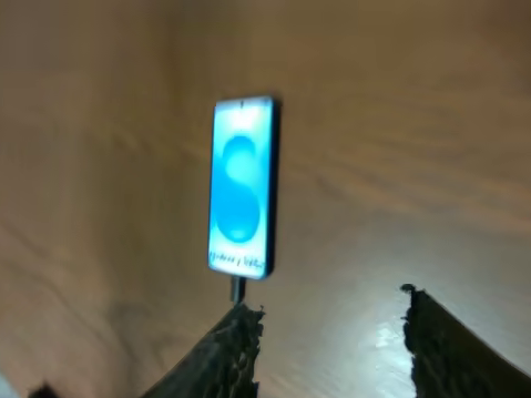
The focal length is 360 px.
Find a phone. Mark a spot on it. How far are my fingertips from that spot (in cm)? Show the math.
Where the fingertips would meet: pixel (318, 329), depth ≈ 9.5 cm
Phone: pixel (245, 131), depth ≈ 32.9 cm
Ahead = object depth - fingertip depth = 32.9 - 9.5 = 23.4 cm
Right of the fingertips ≈ -6.7 cm
Down from the fingertips ≈ -9.5 cm
Straight-line distance = √(ahead² + right² + down²) = √(23.4² + (-6.7)² + (-9.5)²) = 26.1 cm
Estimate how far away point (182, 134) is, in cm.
38.7
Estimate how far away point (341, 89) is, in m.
0.289
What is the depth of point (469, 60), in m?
0.240
